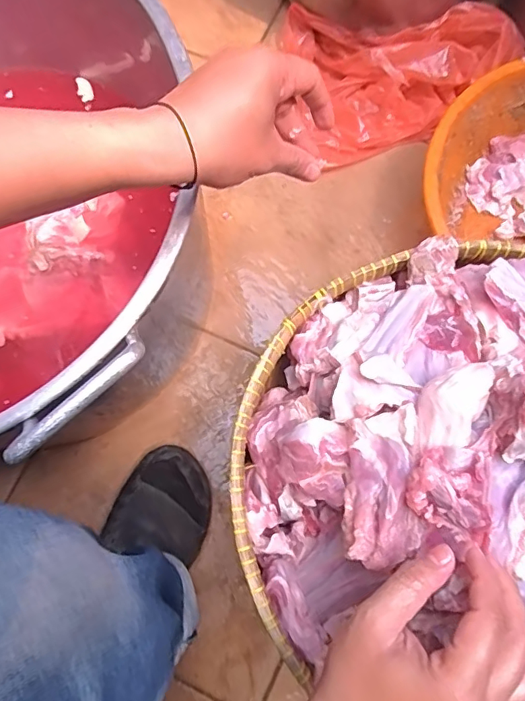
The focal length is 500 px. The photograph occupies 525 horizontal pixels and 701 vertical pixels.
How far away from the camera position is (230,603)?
61.3cm

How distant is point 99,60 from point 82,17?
6.4 cm

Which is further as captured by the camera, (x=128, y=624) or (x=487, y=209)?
(x=487, y=209)

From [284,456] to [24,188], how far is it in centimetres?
25.4

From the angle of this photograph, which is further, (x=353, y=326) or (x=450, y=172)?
(x=450, y=172)

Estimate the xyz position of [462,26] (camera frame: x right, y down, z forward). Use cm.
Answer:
(27.4, -44.3, 69.7)

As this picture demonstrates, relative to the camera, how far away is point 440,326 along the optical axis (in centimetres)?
39.1

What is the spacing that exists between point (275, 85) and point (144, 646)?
12.58 inches

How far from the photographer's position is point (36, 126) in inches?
10.16

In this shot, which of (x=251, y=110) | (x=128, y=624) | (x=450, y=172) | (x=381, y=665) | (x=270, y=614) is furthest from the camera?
(x=450, y=172)

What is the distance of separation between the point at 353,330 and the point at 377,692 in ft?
0.821

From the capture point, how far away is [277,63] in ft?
0.983

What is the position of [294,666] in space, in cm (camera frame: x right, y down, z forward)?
(2.4, 23.9, 37.6)

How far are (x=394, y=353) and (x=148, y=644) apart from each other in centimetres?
25.0

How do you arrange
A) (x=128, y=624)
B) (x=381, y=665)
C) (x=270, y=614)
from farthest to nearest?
(x=270, y=614), (x=381, y=665), (x=128, y=624)

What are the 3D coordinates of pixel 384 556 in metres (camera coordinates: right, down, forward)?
(0.079, 0.134, 0.325)

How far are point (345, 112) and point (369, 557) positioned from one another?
62.2cm

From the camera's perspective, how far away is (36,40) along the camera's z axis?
63.4 centimetres

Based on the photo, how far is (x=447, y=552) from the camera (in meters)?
0.292

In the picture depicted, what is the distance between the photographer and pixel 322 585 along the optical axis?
39.4 cm

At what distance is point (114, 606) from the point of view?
22.2cm

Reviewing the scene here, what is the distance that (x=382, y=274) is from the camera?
463mm

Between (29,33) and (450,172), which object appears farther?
(450,172)
